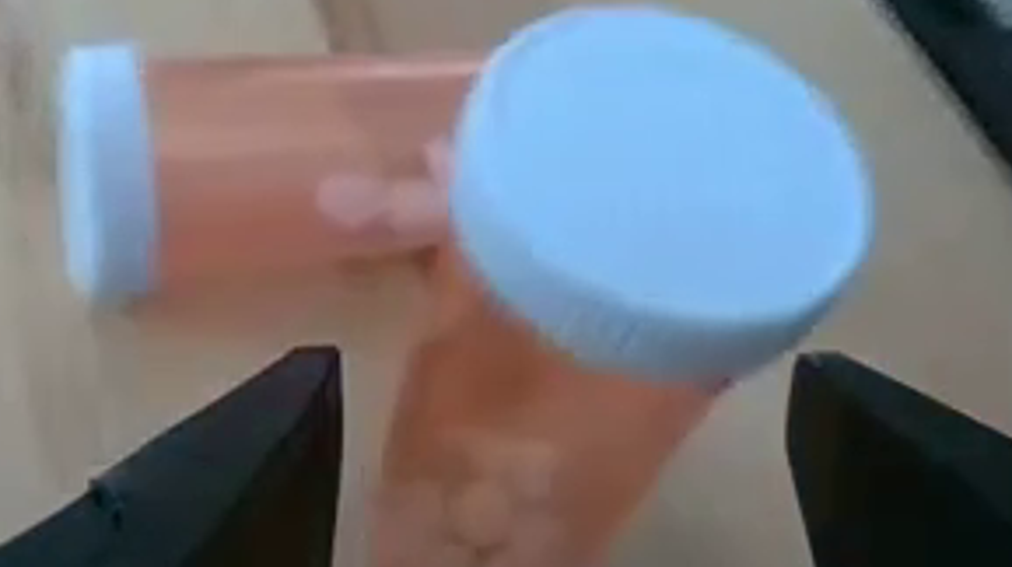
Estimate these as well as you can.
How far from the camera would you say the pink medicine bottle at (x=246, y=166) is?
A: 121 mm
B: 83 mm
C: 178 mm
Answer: A
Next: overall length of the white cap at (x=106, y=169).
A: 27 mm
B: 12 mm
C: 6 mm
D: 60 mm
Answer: A
